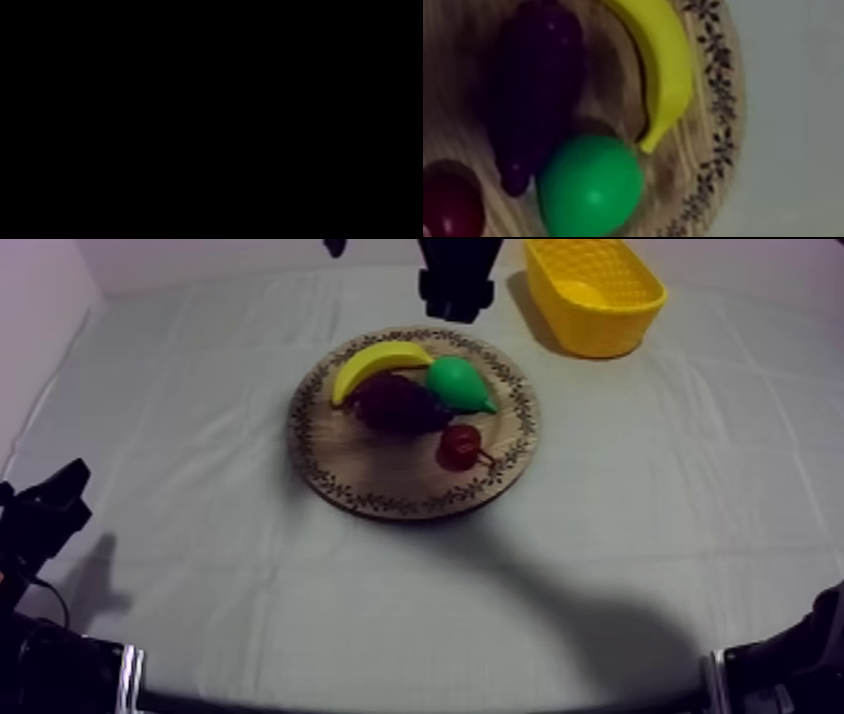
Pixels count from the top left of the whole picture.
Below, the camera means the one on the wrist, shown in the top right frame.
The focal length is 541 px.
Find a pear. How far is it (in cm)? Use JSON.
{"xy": [586, 190], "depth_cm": 30.1}
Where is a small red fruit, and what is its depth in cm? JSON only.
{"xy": [448, 208], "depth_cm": 27.9}
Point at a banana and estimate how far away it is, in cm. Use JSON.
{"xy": [631, 24], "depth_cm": 33.7}
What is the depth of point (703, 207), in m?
0.40
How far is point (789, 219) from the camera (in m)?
0.45
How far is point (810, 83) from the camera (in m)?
0.44
